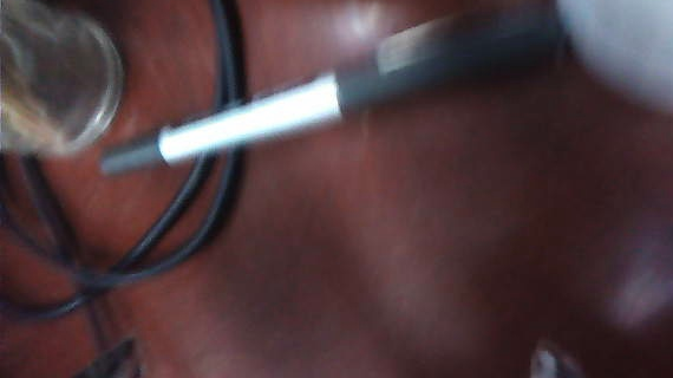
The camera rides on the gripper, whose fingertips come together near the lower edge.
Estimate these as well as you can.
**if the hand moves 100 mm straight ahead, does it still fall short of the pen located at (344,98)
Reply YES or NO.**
NO

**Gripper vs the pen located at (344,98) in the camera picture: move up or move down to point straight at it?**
up

